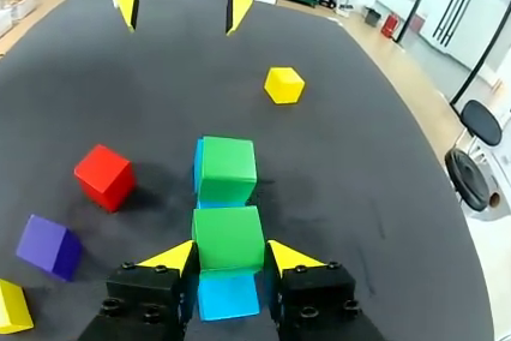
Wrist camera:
If you widened the canvas to add room next to the purple cube @ <49, 245> on the side away from the green cube @ <228, 235>, which edge would you extend, right or left? Left.
If the camera's far clipping plane were pulled steadily inward, which of the purple cube @ <49, 245> or the yellow cube @ <284, 85> would get clipped first? The yellow cube.
To move the view from the red cube @ <106, 178> over to the green cube @ <228, 235>, should the camera pan right or left? Right.
To nest the red cube @ <106, 178> onto the yellow cube @ <284, 85>, which horizontal direction must the red cube @ <106, 178> move as the camera sees it: left or right? Right.
After the purple cube @ <49, 245> and the yellow cube @ <284, 85> trade places, the purple cube @ <49, 245> ends up on which side of where it started in the image, left or right? Right.
